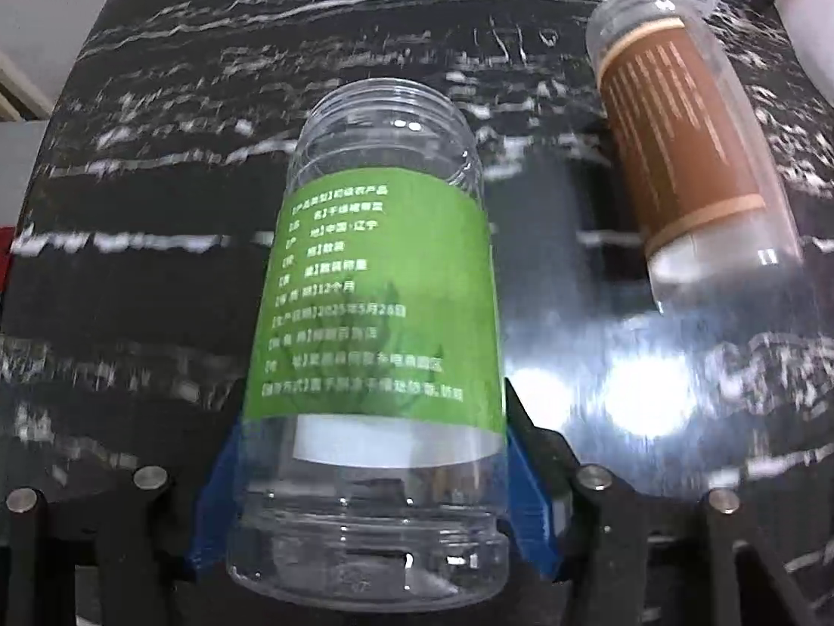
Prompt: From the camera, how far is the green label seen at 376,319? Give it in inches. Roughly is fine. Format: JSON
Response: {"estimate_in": 3}

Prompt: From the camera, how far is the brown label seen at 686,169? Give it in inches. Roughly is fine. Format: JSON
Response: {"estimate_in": 5}

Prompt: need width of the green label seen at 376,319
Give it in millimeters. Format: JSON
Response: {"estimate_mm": 50}

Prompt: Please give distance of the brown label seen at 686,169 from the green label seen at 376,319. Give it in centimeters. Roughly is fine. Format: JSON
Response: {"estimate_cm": 11}

